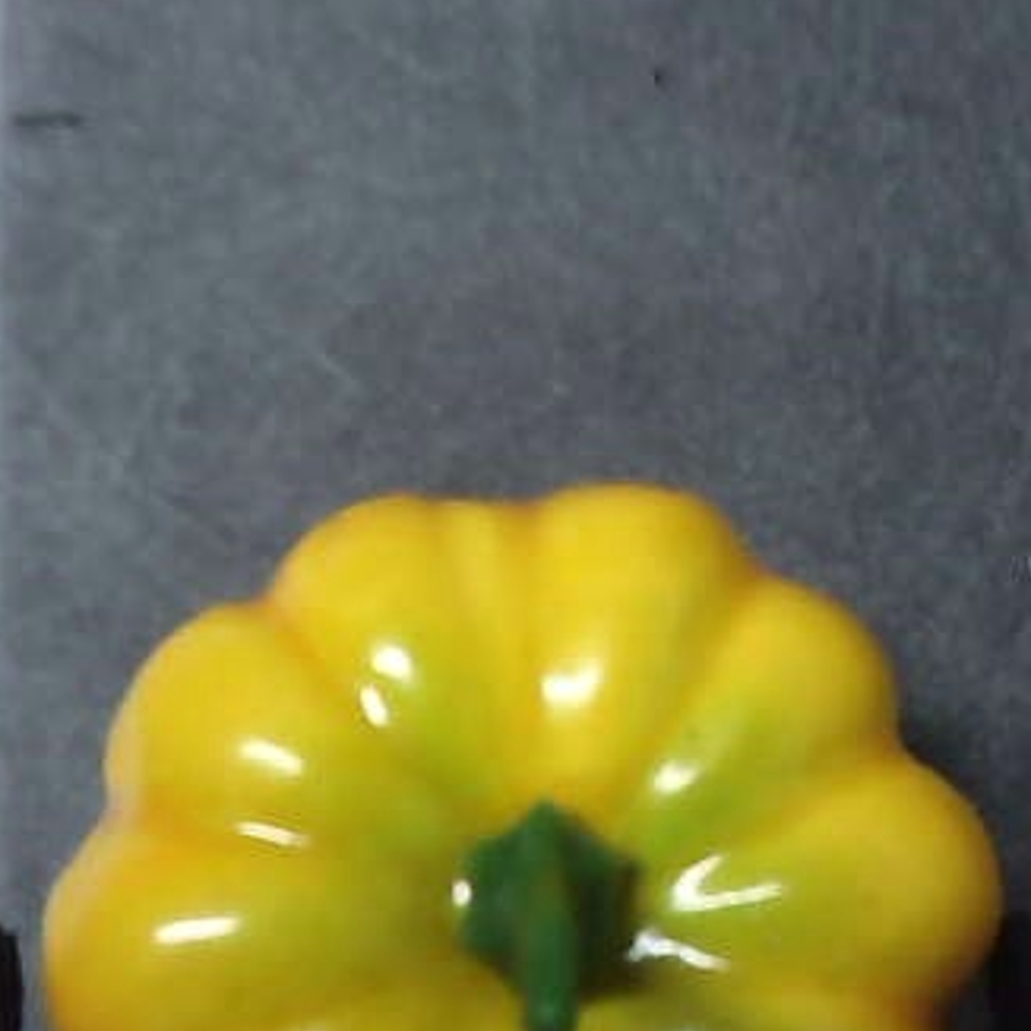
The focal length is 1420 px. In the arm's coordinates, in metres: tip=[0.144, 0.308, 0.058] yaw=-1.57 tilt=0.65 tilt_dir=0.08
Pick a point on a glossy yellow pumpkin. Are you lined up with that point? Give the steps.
Glossy yellow pumpkin: at (510, 934)
Where the gripper would land, going straight down: (514, 970)
Error right in the image ≈ 0.000 m
Error up in the image ≈ 0.001 m
Image right, in the arm's axes = (cos(yaw), sin(yaw)) = (cos(-1.57), sin(-1.57)) = (0.001, -1.000)
Image up, in the arm's axes = (-sin(yaw), cos(yaw)) = (1.000, 0.001)
Move = error right × image right + error up × image up = 0.000 × (0.001, -1.000) + 0.001 × (1.000, 0.001) = (0.001, 0.000) m
Target = tip + move = (0.144, 0.308) + (0.001, 0.000) = (0.145, 0.308) m
Length of the move = √(0.001² + 0.000²) = 0.001 m
Lined up (within 0.02 m)? 0.001 < 0.02, so yes
